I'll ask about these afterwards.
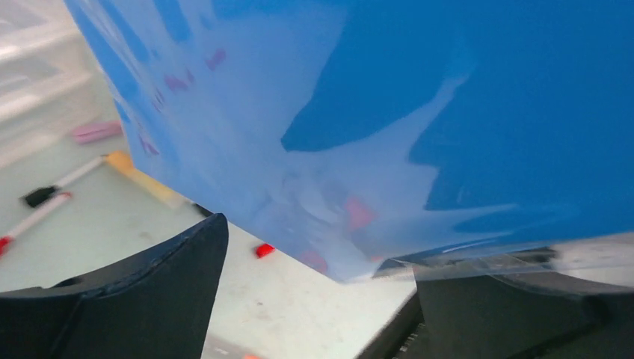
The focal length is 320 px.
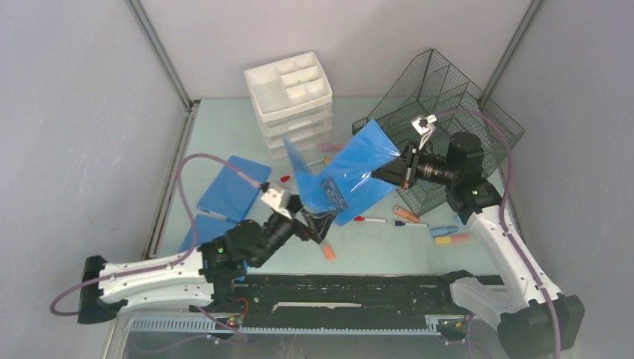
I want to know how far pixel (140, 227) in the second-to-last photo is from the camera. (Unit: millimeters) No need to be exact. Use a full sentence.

Looking through the camera, pixel (140, 227) in the second-to-last photo is about 395mm away.

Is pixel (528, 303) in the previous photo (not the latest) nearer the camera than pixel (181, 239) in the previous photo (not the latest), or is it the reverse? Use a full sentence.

The nearer to the camera, of pixel (528, 303) in the previous photo (not the latest) and pixel (181, 239) in the previous photo (not the latest), is pixel (528, 303) in the previous photo (not the latest).

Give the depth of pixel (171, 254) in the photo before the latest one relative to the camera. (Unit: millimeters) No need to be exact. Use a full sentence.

Pixel (171, 254) in the photo before the latest one appears at a camera distance of 94mm.

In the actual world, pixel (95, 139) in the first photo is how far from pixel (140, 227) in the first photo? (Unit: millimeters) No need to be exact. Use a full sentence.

The distance separating pixel (95, 139) in the first photo and pixel (140, 227) in the first photo is roughly 158mm.

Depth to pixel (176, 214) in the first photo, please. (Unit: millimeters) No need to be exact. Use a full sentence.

The depth at pixel (176, 214) in the first photo is 422mm.

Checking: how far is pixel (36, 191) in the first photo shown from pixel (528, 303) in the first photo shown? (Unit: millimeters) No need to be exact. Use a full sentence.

The direct distance between pixel (36, 191) in the first photo shown and pixel (528, 303) in the first photo shown works out to 483mm.

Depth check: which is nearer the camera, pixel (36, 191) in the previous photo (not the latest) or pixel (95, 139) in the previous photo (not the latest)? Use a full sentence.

Of pixel (36, 191) in the previous photo (not the latest) and pixel (95, 139) in the previous photo (not the latest), the lower depth value goes to pixel (36, 191) in the previous photo (not the latest).

